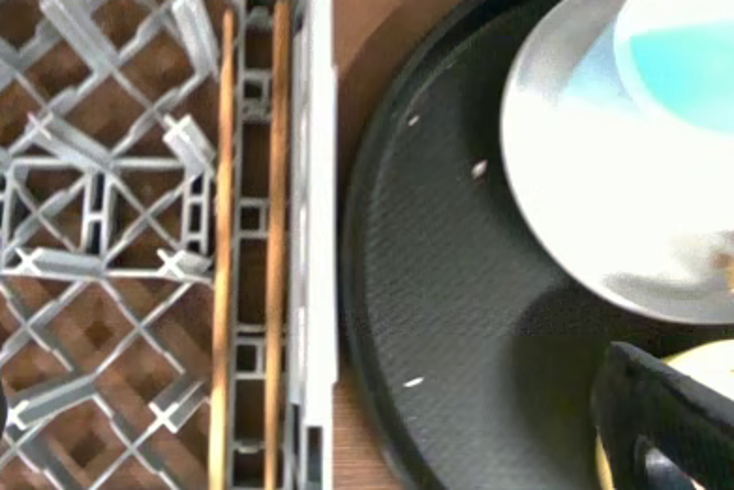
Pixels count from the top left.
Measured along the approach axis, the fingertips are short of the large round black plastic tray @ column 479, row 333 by 6.6 inches.
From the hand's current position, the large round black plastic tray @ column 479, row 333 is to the right.
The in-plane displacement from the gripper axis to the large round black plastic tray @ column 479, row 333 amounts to 3.5 inches right and 5.5 inches down.
